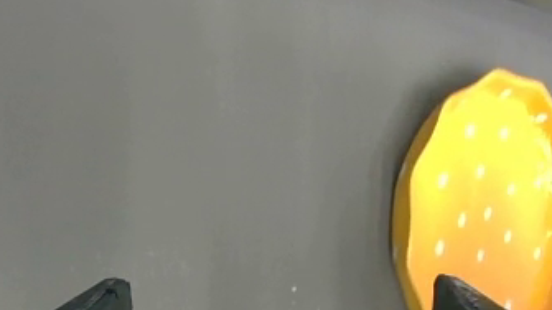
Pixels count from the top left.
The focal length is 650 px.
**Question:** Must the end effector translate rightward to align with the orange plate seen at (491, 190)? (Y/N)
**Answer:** Y.

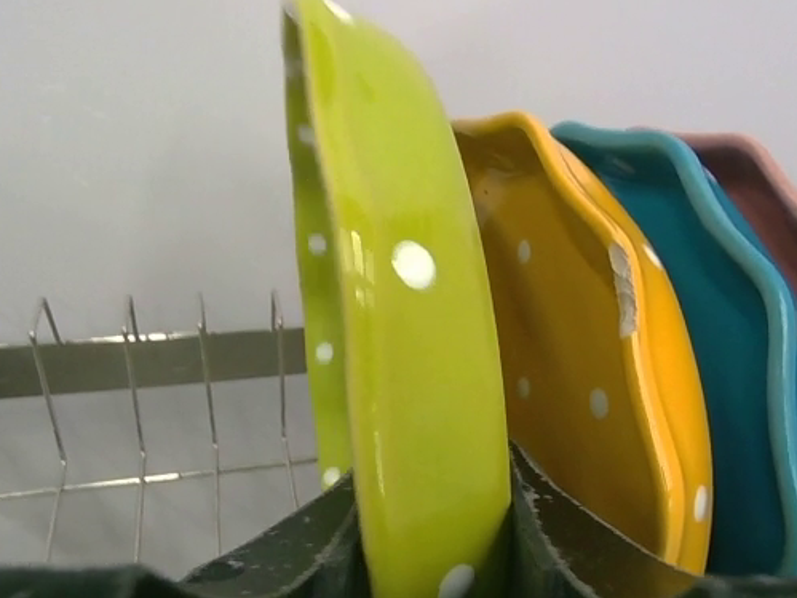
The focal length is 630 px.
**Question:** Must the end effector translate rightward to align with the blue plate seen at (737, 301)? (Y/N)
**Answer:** Y.

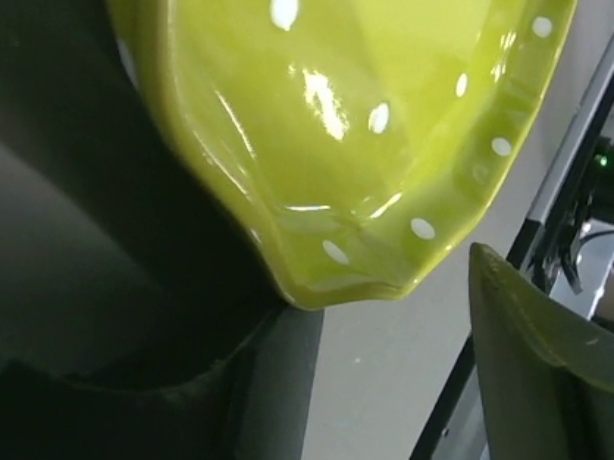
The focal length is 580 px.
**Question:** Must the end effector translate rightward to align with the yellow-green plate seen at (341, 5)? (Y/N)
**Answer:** N.

